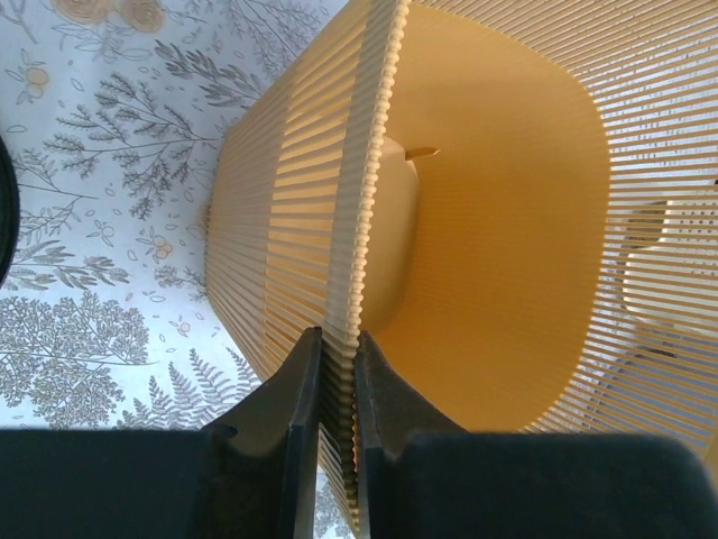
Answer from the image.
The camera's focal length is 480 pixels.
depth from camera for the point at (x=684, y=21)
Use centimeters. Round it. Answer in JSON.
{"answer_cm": 23}

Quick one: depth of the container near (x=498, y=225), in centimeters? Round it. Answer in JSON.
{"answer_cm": 35}

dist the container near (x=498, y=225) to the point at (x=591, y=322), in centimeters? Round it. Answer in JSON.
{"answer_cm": 9}

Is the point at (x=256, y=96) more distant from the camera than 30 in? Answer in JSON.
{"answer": false}

